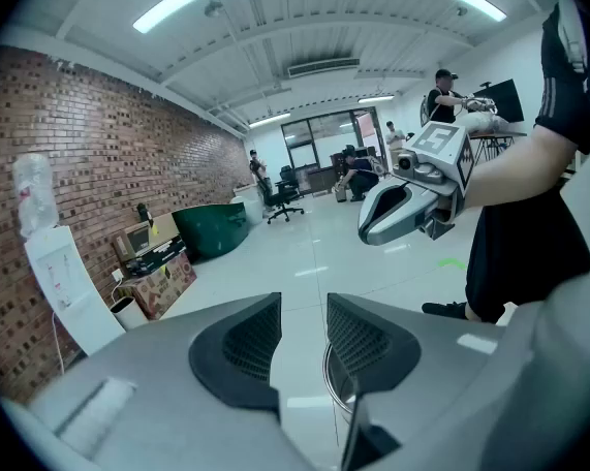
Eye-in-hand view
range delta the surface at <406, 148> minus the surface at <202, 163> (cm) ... -217
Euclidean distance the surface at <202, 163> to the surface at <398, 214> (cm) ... 304
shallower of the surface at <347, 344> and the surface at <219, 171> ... surface at <347, 344>
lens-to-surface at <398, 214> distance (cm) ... 16
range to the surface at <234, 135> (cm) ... 371
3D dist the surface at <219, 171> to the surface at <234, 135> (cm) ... 170
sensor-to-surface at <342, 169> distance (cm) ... 380
